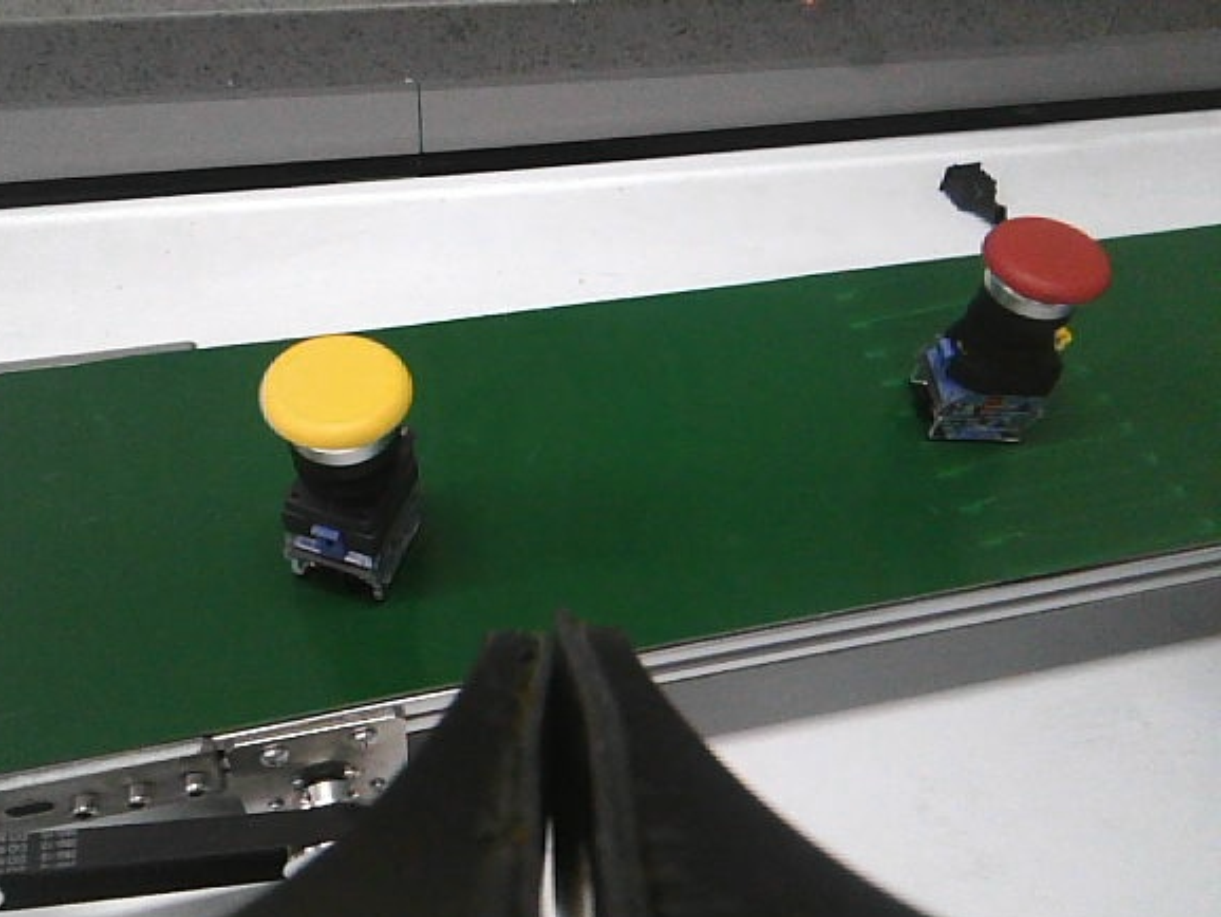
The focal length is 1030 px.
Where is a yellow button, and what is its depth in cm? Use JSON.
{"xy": [336, 391], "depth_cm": 25.7}
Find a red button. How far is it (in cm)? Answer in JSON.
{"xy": [1044, 258], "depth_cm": 30.5}
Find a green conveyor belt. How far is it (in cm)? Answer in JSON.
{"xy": [683, 465], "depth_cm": 34.7}
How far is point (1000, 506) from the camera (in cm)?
34.2
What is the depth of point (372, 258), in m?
0.51
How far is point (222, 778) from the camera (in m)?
0.28
